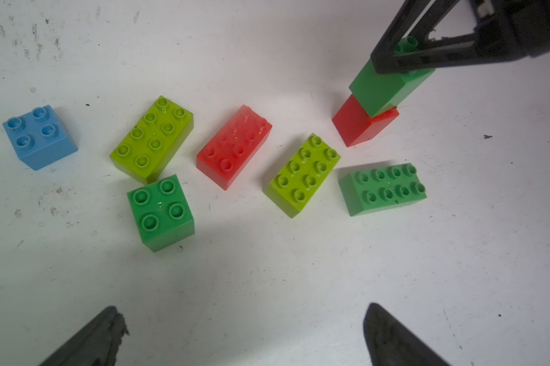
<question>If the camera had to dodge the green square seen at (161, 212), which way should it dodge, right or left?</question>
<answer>right</answer>
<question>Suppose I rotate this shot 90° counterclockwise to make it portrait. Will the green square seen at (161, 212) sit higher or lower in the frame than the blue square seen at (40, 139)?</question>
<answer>higher</answer>
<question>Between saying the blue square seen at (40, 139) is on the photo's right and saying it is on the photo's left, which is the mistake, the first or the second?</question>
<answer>the first</answer>
